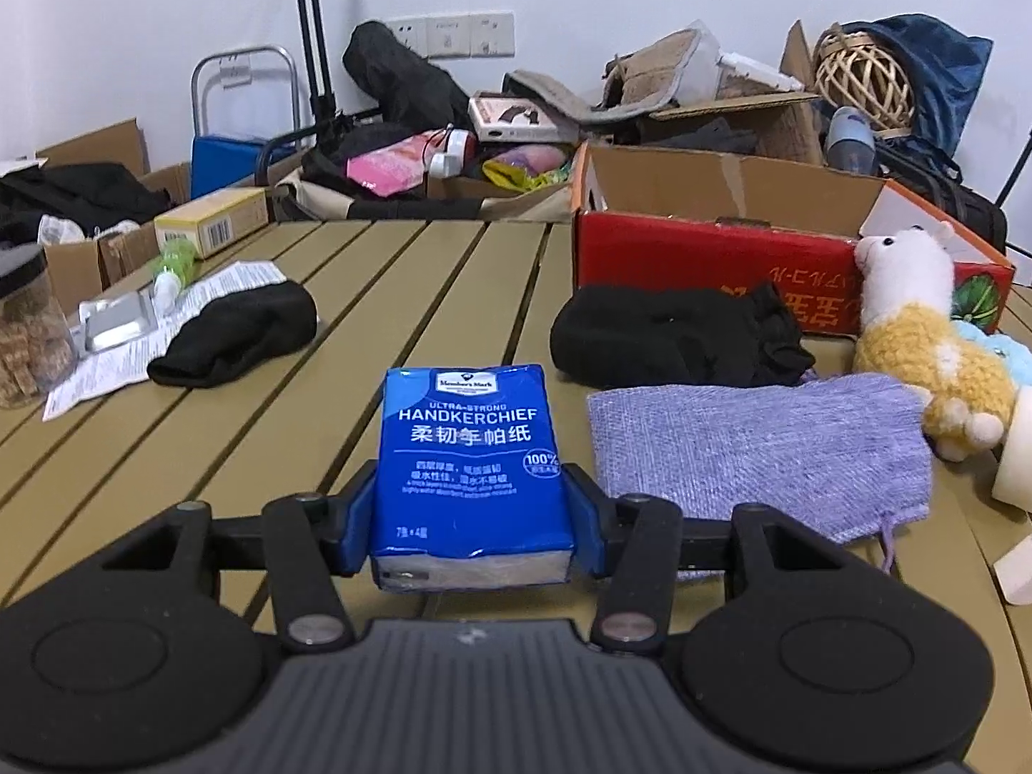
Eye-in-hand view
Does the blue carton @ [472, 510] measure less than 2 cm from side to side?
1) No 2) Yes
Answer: 1
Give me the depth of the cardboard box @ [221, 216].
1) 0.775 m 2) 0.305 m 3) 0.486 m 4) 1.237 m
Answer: 3
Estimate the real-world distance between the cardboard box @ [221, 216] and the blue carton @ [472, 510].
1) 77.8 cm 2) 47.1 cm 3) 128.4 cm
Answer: 2
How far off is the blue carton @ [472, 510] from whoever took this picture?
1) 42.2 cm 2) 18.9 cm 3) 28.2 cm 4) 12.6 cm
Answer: 4
